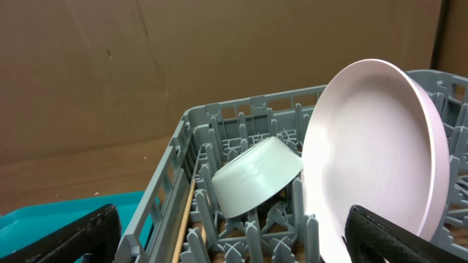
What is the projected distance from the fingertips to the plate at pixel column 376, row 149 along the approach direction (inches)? Still 4.5 in.
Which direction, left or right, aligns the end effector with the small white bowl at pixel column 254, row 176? Right.
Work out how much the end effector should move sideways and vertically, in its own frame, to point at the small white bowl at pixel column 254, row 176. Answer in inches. Shift 0.8 in right and 2.7 in down.
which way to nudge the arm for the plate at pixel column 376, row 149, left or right Right for the plate at pixel column 376, row 149.
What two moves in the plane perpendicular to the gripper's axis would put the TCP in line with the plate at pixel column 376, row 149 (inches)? Go 5.0 in right and 1.2 in down.
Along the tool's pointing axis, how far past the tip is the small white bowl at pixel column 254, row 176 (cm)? 12.6 cm more.
